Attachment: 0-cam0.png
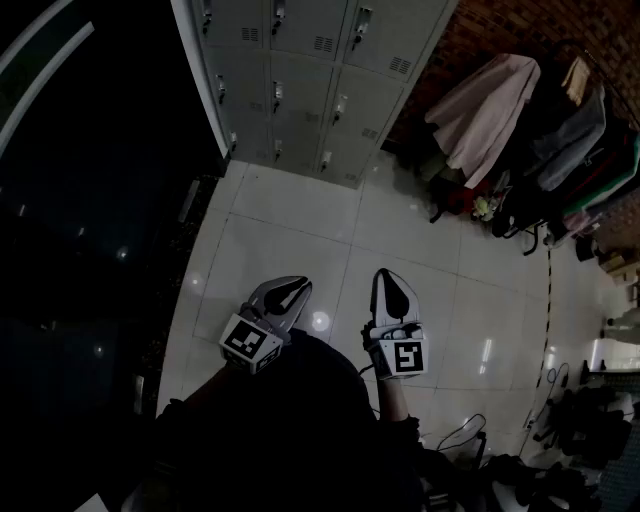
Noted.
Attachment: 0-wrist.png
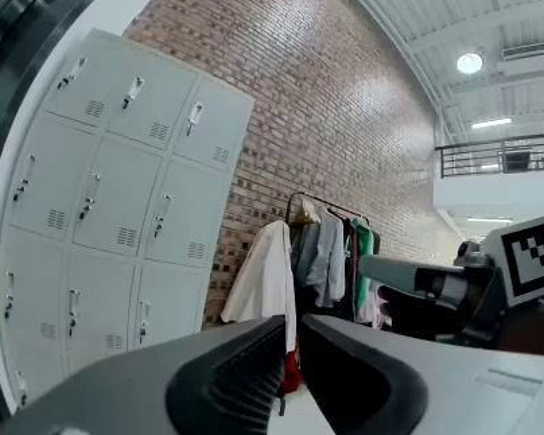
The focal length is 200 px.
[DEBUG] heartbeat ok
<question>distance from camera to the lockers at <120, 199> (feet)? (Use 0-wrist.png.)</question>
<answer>2.3 ft</answer>
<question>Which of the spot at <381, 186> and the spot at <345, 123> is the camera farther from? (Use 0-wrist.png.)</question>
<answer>the spot at <381, 186></answer>
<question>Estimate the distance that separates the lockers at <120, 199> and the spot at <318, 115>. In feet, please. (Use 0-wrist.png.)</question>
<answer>5.8 ft</answer>
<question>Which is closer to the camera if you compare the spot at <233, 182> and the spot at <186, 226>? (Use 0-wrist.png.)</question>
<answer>the spot at <186, 226></answer>
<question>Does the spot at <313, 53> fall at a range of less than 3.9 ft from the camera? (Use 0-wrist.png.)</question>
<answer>nope</answer>
